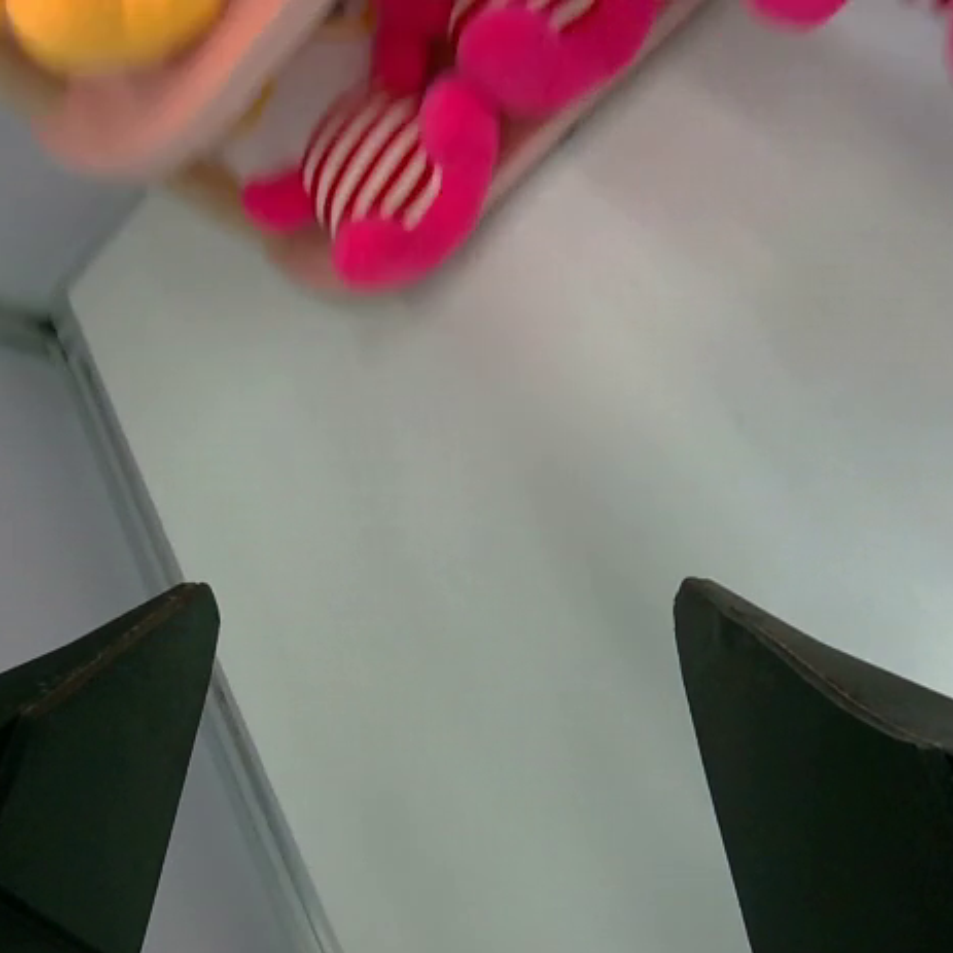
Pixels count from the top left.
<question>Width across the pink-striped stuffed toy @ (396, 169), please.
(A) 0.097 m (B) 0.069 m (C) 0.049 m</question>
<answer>A</answer>
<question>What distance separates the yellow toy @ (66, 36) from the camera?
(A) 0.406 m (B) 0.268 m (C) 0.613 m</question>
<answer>B</answer>
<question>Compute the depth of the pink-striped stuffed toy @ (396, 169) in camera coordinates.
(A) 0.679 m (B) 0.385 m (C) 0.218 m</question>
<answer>B</answer>
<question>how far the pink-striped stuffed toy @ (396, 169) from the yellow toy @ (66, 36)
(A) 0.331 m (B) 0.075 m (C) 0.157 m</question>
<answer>C</answer>
